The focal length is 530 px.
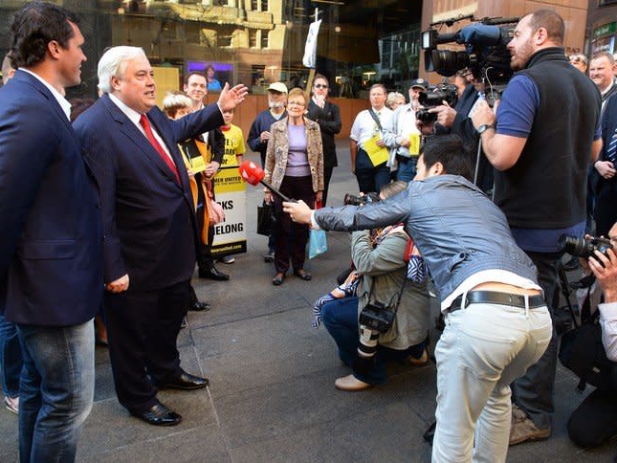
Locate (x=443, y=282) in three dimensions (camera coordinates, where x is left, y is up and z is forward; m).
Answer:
(-0.55, -0.21, 2.16)

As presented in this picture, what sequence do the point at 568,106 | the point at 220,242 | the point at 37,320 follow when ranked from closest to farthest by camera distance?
the point at 37,320 < the point at 568,106 < the point at 220,242

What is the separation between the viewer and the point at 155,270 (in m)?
2.94

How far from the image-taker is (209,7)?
14.6 m

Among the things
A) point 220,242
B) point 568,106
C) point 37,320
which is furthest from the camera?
point 220,242

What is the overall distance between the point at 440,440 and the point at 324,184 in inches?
166

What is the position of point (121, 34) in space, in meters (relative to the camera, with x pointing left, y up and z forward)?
(4.83, 5.07, 13.74)

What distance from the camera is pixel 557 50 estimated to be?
107 inches

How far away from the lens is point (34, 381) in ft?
7.40

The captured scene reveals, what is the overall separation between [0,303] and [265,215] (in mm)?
3258

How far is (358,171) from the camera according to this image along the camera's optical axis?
6.74 metres

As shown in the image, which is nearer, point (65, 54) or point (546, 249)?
point (65, 54)

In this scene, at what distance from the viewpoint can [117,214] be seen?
2801 mm

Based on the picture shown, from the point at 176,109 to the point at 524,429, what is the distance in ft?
11.6

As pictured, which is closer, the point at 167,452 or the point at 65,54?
the point at 65,54

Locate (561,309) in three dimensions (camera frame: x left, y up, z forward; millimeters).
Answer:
(-1899, -586, 3943)

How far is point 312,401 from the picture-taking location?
3.25 m

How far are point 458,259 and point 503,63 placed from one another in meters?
1.53

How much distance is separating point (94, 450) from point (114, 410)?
1.24ft

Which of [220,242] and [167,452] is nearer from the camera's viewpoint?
[167,452]

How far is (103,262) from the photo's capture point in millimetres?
2517

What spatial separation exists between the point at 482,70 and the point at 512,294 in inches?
66.4

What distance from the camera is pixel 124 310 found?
2.90 meters
